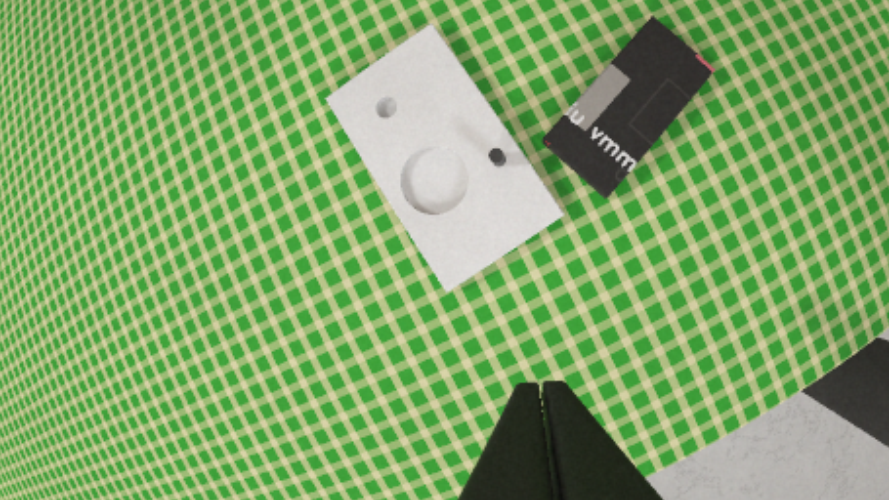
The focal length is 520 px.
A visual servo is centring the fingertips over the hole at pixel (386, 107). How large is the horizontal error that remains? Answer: 4 inches.
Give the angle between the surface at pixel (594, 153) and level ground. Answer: 0°.
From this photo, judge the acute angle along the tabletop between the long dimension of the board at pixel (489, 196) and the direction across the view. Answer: 56°.
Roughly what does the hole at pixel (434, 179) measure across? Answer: 1 inch.
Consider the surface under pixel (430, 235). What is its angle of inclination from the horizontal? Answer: 0°.
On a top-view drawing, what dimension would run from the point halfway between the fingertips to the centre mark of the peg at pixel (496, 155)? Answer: 2 inches.
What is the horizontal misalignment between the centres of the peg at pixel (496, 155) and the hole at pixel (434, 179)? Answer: 1 inch.
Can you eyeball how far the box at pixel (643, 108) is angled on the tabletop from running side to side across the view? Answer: 48°.
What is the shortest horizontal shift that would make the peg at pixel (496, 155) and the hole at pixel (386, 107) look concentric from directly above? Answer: 2 inches.
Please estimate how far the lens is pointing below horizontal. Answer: 79°.
